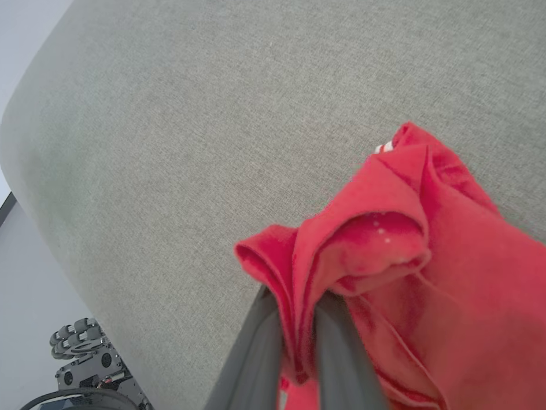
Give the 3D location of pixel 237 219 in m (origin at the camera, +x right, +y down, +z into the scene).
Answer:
(-0.025, 0.010, 0.206)

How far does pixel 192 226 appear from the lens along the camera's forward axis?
8.82 inches

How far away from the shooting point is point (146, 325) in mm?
233

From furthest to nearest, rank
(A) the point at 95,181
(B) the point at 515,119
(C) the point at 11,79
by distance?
(C) the point at 11,79
(A) the point at 95,181
(B) the point at 515,119

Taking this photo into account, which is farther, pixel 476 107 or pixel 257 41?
pixel 257 41

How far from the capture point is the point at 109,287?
26.1 cm

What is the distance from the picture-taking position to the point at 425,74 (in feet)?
0.575

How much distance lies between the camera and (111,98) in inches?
11.93

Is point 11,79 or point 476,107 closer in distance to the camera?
point 476,107

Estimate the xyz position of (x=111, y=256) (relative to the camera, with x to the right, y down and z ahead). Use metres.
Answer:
(-0.143, 0.046, 0.265)

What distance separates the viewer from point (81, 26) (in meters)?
0.381

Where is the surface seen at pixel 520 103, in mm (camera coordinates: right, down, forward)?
(143, -58, 150)

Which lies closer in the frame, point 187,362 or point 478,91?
point 478,91

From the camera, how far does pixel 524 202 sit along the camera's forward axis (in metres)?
0.139

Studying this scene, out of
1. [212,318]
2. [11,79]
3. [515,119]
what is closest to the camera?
[515,119]

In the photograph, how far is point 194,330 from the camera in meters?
0.211

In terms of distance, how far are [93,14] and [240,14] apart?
251mm

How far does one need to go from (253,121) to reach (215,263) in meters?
0.108

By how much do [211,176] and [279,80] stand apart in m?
0.090

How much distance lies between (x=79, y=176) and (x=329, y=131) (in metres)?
0.260

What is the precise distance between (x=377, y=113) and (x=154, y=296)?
0.215 m

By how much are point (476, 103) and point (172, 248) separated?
0.232 metres

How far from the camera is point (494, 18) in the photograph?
17.0 centimetres
